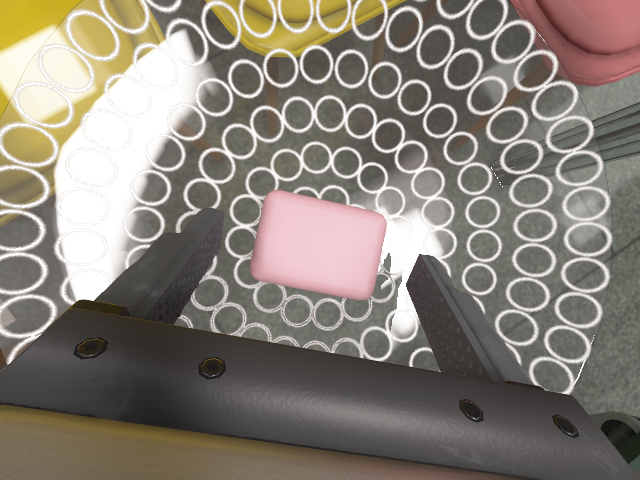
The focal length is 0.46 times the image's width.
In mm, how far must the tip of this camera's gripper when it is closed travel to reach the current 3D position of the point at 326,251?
4

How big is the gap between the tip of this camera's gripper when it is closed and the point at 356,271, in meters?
0.022

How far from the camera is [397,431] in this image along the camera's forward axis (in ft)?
0.175

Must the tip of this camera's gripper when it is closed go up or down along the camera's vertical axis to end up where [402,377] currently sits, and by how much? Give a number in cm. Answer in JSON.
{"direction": "down", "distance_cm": 2.3}

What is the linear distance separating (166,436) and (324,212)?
0.121 meters

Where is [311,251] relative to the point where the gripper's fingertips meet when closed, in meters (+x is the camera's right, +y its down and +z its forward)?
(-0.004, 0.001, 0.002)

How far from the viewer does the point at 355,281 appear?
156 mm

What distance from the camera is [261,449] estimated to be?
46 mm

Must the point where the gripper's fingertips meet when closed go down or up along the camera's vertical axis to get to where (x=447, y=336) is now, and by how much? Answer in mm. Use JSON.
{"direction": "down", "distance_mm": 31}

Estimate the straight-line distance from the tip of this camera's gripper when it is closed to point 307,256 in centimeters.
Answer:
0.7

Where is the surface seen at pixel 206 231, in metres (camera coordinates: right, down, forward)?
(-0.045, -0.003, 0.123)

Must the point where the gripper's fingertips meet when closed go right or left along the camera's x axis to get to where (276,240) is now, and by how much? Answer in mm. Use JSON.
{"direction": "left", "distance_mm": 22}

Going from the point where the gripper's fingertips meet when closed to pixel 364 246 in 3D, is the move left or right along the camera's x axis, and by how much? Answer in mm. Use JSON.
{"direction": "right", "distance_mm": 22}

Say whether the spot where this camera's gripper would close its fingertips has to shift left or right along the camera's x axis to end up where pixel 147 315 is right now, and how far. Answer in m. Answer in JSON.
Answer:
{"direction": "left", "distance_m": 0.045}

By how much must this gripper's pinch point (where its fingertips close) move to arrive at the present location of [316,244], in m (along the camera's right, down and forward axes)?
(-0.002, -0.003, 0.002)

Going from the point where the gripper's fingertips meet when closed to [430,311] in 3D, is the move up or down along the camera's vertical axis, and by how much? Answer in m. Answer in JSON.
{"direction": "down", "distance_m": 0.025}

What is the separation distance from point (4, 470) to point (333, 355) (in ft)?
0.161

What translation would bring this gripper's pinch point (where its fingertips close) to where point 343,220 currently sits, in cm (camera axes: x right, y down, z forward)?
(1.2, -1.5, 0.3)

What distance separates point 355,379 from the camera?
6.1 cm
